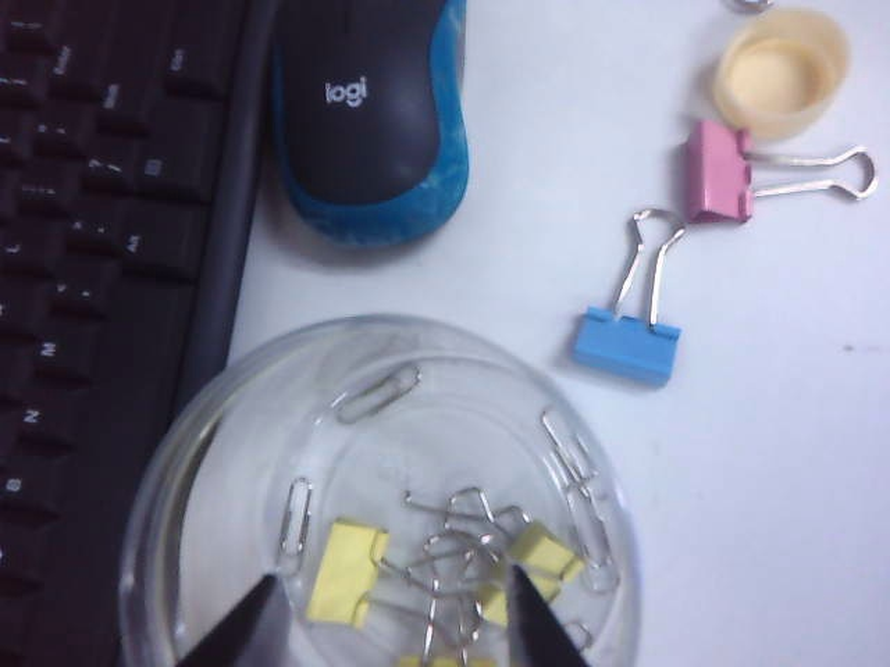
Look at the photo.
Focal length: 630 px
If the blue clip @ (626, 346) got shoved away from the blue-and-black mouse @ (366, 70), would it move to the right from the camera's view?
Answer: yes
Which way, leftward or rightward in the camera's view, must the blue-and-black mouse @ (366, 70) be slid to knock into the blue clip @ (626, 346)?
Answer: rightward
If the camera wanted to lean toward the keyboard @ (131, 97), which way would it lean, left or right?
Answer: left
